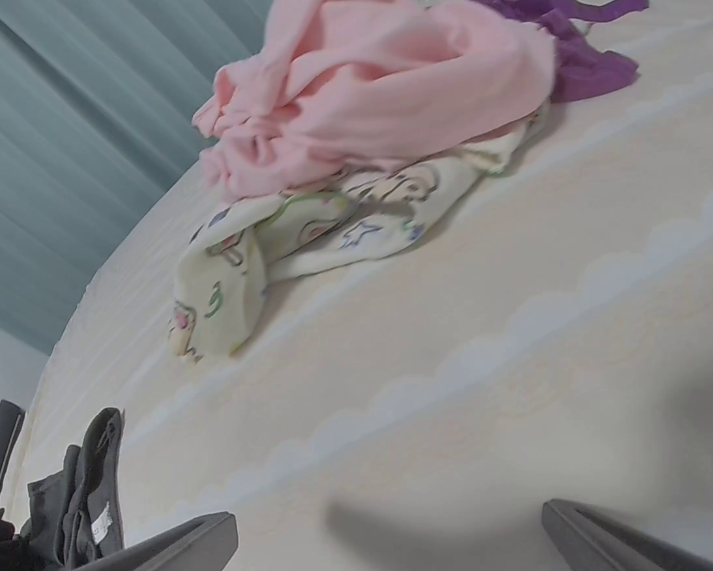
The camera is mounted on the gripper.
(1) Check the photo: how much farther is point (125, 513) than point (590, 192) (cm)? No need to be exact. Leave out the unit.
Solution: 5
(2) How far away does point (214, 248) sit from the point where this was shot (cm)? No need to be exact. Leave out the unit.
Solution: 18
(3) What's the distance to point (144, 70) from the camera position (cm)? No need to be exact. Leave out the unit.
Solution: 115
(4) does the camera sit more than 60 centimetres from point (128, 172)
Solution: yes
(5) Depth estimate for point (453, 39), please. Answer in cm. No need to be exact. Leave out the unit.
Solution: 15
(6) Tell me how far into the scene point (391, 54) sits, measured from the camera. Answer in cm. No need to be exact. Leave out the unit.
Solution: 13
